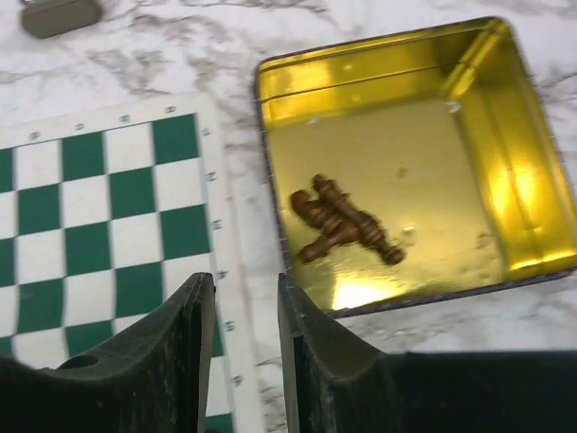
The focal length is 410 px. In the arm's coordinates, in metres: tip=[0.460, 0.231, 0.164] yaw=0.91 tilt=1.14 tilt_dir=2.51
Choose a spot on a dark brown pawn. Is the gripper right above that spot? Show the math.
Dark brown pawn: at (314, 251)
Going straight down, the gripper lands at: (266, 311)
Offset right in the image ≈ 0.033 m
Offset up in the image ≈ 0.038 m
Image right, in the arm's axes = (cos(yaw), sin(yaw)) = (cos(0.91), sin(0.91)) = (0.614, 0.790)
Image up, in the arm's axes = (-sin(yaw), cos(yaw)) = (-0.790, 0.614)
Move = offset right × image right + offset up × image up = 0.033 × (0.614, 0.790) + 0.038 × (-0.790, 0.614) = (-0.010, 0.049) m
Goal = tip + move = (0.460, 0.231) + (-0.010, 0.049) = (0.450, 0.280) m
Length of the move = √((-0.010)² + 0.049²) = 0.050 m
Lined up (within 0.02 m)? 0.050 ≥ 0.02, so no
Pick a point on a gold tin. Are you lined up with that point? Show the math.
Gold tin: at (400, 113)
Going straight down, the gripper lands at: (266, 311)
Offset right in the image ≈ 0.102 m
Offset up in the image ≈ 0.144 m
Image right, in the arm's axes = (cos(yaw), sin(yaw)) = (cos(0.91), sin(0.91)) = (0.614, 0.790)
Image up, in the arm's axes = (-sin(yaw), cos(yaw)) = (-0.790, 0.614)
Move = offset right × image right + offset up × image up = 0.102 × (0.614, 0.790) + 0.144 × (-0.790, 0.614) = (-0.051, 0.169) m
Goal = tip + move = (0.460, 0.231) + (-0.051, 0.169) = (0.409, 0.400) m
Length of the move = √((-0.051)² + 0.169²) = 0.177 m
Lined up (within 0.02 m)? 0.177 ≥ 0.02, so no
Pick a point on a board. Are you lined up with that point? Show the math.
Board: at (37, 226)
Going straight down, the gripper lands at: (266, 311)
Offset right in the image ≈ -0.174 m
Offset up in the image ≈ 0.065 m
Image right, in the arm's axes = (cos(yaw), sin(yaw)) = (cos(0.91), sin(0.91)) = (0.614, 0.790)
Image up, in the arm's axes = (-sin(yaw), cos(yaw)) = (-0.790, 0.614)
Move = offset right × image right + offset up × image up = -0.174 × (0.614, 0.790) + 0.065 × (-0.790, 0.614) = (-0.158, -0.098) m
Goal = tip + move = (0.460, 0.231) + (-0.158, -0.098) = (0.302, 0.133) m
Length of the move = √((-0.158)² + (-0.098)²) = 0.186 m
Lined up (within 0.02 m)? 0.186 ≥ 0.02, so no
